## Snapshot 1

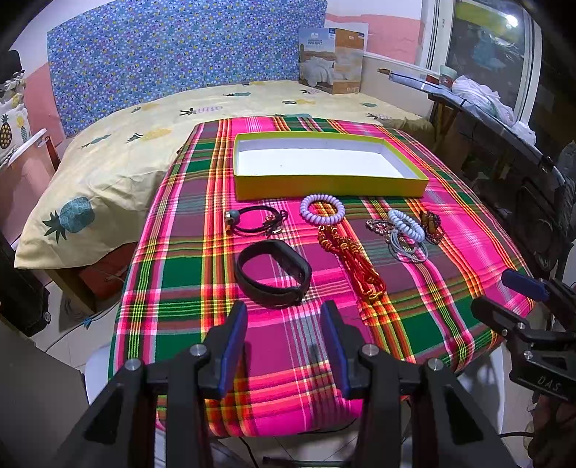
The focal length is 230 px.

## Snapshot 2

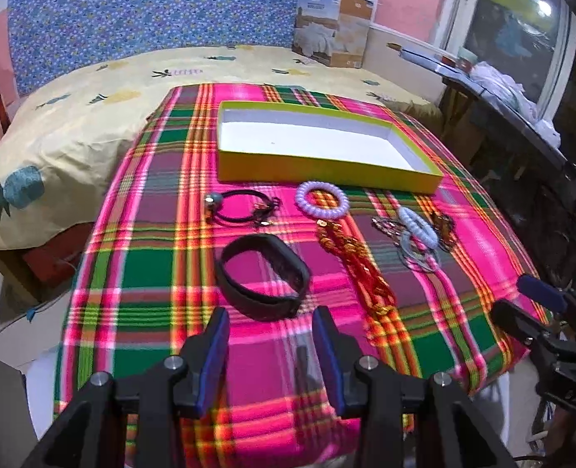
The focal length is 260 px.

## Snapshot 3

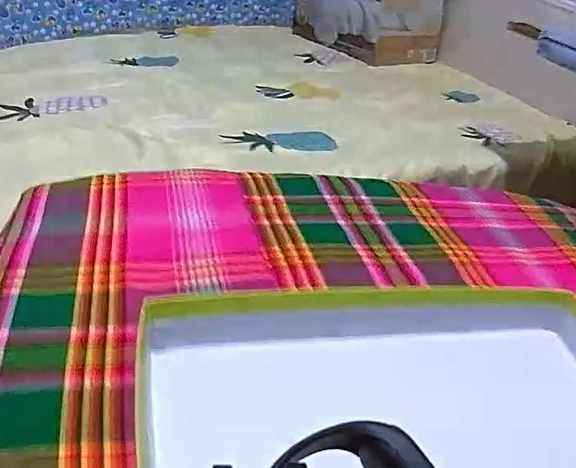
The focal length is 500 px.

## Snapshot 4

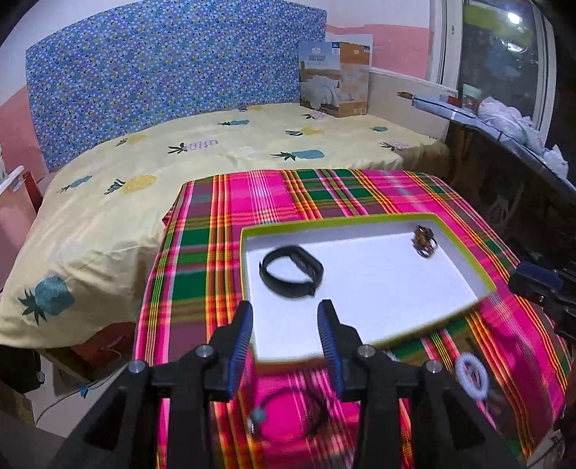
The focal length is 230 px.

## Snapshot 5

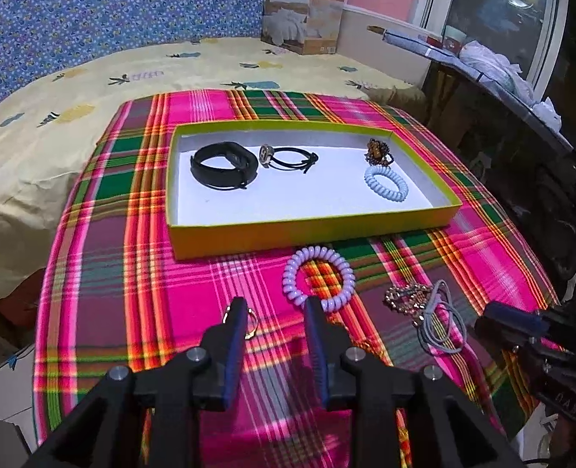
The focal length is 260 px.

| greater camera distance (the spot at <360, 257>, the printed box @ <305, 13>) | printed box @ <305, 13> |
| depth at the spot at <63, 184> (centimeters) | 32 |
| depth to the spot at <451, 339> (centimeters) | 16 |
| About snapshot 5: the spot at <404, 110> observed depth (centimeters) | 98 |
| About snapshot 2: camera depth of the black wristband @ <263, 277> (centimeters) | 18 |
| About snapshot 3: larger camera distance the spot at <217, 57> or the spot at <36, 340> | spot at <217, 57> |
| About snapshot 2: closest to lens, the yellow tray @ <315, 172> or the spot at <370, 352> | spot at <370, 352> |
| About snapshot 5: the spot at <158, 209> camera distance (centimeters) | 20 |
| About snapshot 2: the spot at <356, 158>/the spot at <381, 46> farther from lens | spot at <381, 46> |
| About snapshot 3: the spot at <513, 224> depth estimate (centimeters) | 45 |
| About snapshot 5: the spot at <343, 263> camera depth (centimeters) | 19 |
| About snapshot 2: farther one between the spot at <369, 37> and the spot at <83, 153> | spot at <369, 37> |
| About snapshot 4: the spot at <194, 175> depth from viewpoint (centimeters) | 58 |
